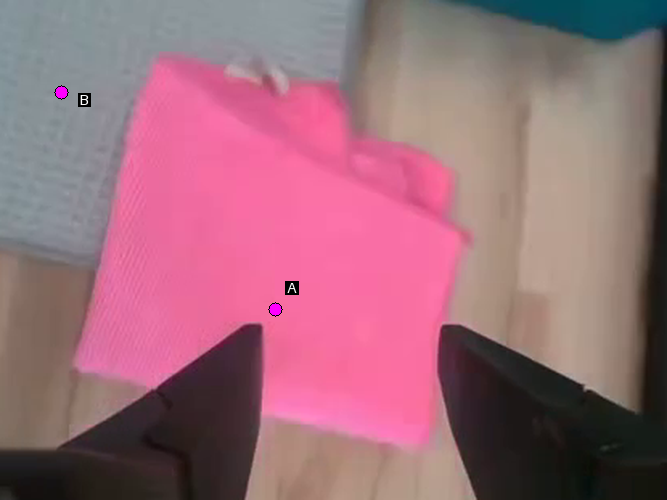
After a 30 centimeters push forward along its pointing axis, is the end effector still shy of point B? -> No.
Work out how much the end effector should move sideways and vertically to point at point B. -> Left by 12.6 centimeters; up by 4.1 centimeters.
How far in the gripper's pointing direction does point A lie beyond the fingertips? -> 13.9 centimeters.
